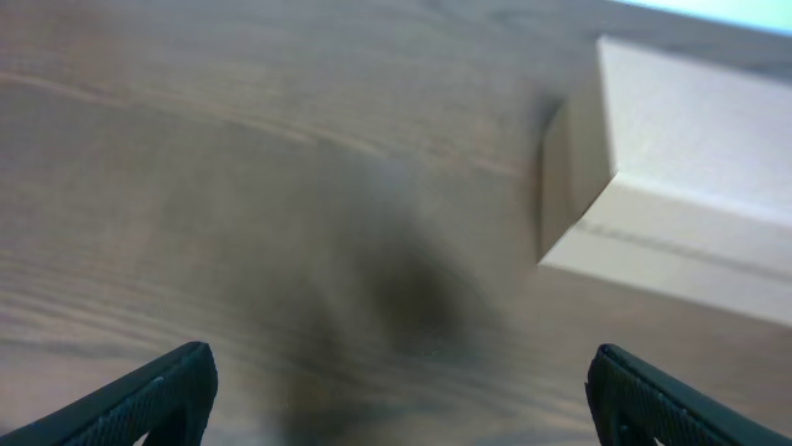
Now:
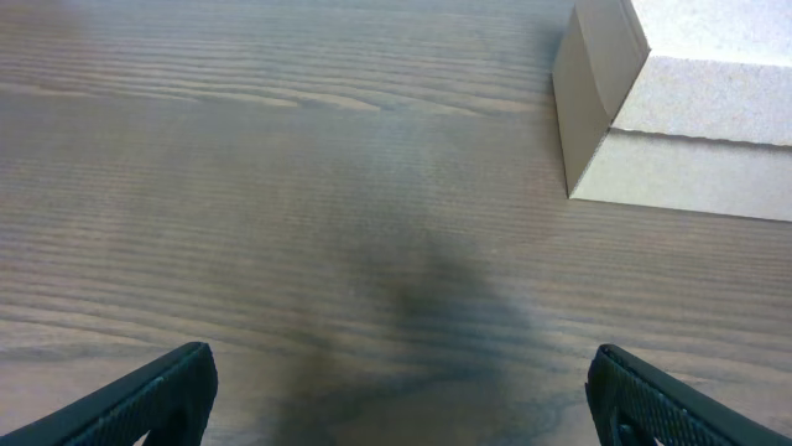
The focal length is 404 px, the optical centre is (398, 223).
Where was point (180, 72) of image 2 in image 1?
[210, 92]
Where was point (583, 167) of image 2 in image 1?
[555, 242]
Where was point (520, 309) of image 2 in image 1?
[486, 356]
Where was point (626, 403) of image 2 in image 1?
on the gripper
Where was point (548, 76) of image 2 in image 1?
[539, 143]
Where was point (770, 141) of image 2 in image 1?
[701, 249]
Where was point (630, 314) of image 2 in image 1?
[575, 371]
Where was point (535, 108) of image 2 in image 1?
[523, 173]
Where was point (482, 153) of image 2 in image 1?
[472, 210]
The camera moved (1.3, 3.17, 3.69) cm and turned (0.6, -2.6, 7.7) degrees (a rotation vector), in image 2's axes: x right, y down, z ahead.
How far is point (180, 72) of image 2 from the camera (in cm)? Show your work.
Match in image 1: (210, 92)
Lens distortion: small
With the camera's turn undone = (210, 92) rotated by (-0.6, 2.6, -7.7) degrees = (217, 124)
Shift in y = 124 − 72 = 52 px
Pixels from centre = 124 − 223 = -99 px
Depth = (focal length × move down − pixels from centre × move ahead) ÷ shift = (404 × 3.17 − (-99) × 3.69) ÷ 52 = (1280.68 − (-365.31)) ÷ 52 = 1645.99 ÷ 52 = 31.7 cm
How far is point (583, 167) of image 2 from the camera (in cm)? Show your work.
Match in image 1: (555, 242)
Lens distortion: small
With the camera's turn undone = (555, 242) rotated by (-0.6, 2.6, -7.7) degrees = (578, 224)
Shift in y = 224 − 167 = 57 px
Pixels from centre = 224 − 223 = 1 px
Depth = (focal length × move down − pixels from centre × move ahead) ÷ shift = (404 × 3.17 − 1 × 3.69) ÷ 57 = (1280.68 − 3.69) ÷ 57 = 1276.99 ÷ 57 = 22.4 cm
